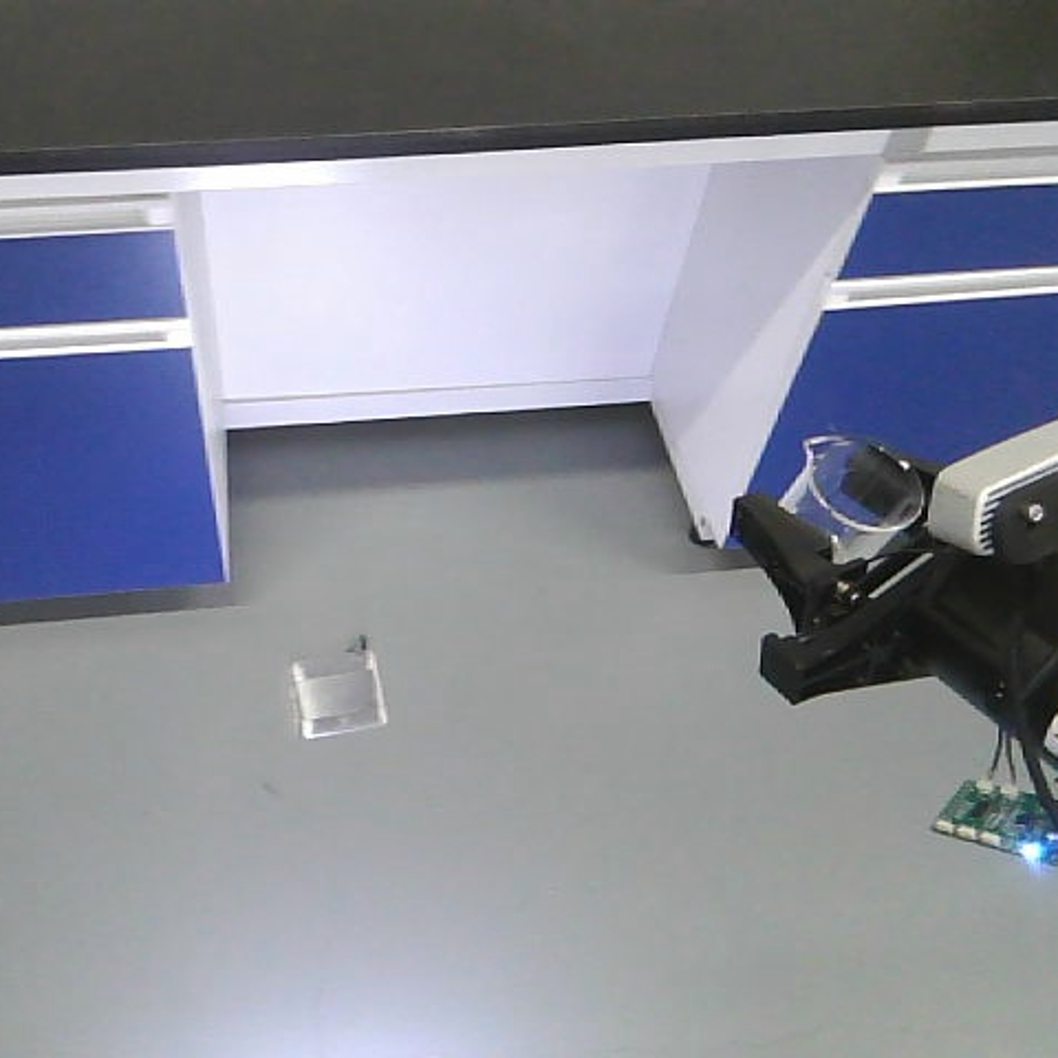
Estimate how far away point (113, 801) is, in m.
1.38
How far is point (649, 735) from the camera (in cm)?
143.7
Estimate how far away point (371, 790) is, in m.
1.38
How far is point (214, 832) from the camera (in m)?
1.35
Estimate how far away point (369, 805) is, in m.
1.36
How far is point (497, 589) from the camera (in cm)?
158.9
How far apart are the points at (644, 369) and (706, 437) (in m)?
0.24
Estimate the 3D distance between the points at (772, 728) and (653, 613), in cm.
22.4
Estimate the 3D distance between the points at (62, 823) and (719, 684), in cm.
88.9
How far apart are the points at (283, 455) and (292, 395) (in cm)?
11.5
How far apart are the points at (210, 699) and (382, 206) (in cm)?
70.0
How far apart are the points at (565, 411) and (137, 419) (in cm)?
81.0
